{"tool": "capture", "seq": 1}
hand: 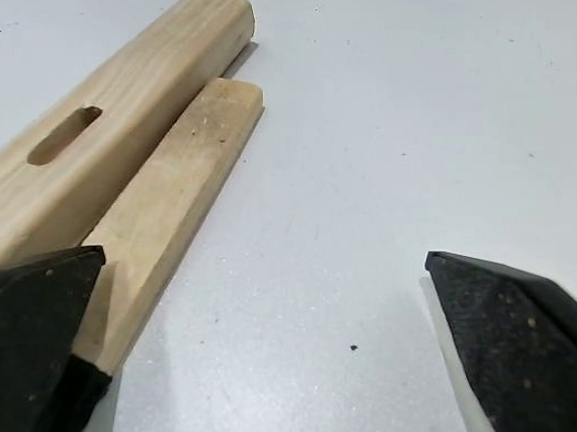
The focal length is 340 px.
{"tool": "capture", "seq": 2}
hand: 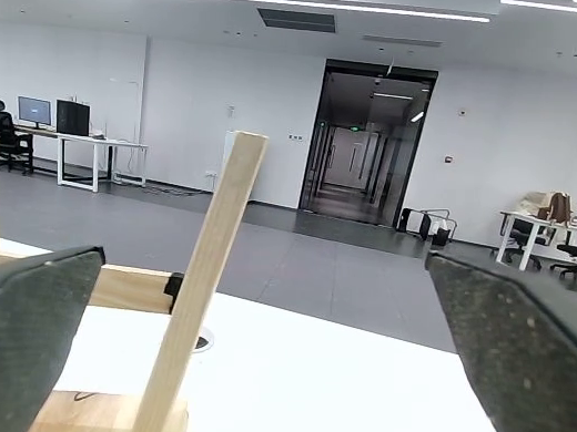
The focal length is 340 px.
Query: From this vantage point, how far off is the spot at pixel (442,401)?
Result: 35 cm
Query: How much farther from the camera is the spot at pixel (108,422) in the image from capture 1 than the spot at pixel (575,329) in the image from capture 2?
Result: 3 cm
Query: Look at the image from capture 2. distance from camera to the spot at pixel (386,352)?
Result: 43 cm
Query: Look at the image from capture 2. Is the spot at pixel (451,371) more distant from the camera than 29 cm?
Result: Yes
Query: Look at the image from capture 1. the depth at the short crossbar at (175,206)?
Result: 11 cm
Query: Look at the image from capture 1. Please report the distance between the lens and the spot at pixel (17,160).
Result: 10 cm
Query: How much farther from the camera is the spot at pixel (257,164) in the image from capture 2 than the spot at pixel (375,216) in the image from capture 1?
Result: 6 cm
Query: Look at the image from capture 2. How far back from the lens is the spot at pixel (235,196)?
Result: 17 cm
